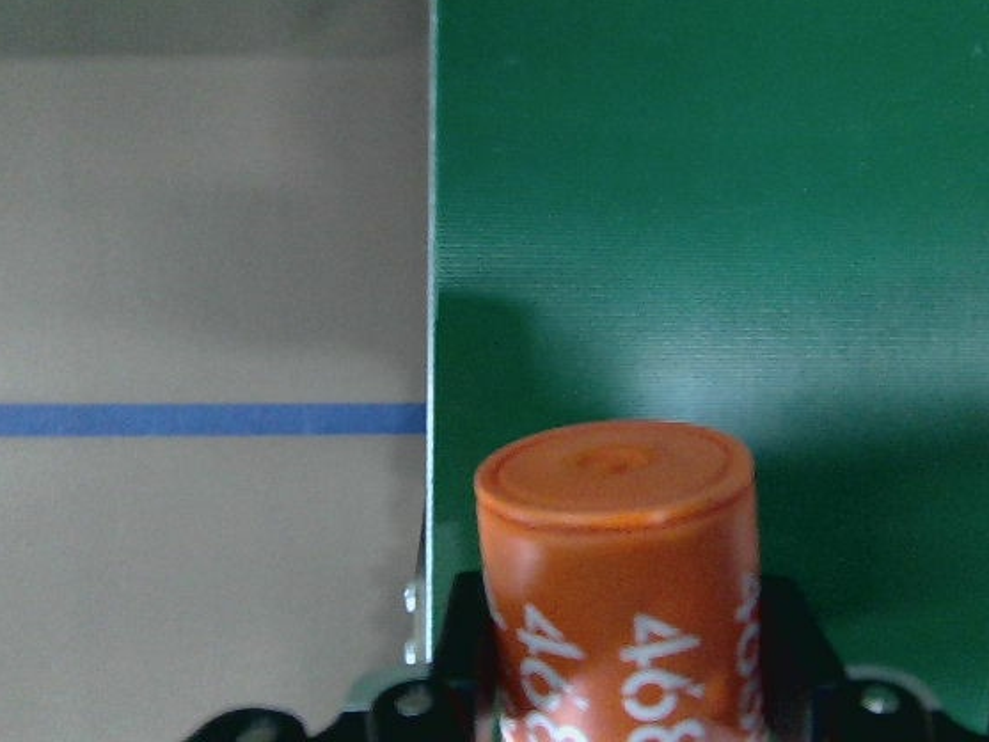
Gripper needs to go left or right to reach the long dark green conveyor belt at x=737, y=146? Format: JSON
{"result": "right"}
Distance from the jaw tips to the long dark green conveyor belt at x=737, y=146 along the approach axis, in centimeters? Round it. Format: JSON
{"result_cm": 4}
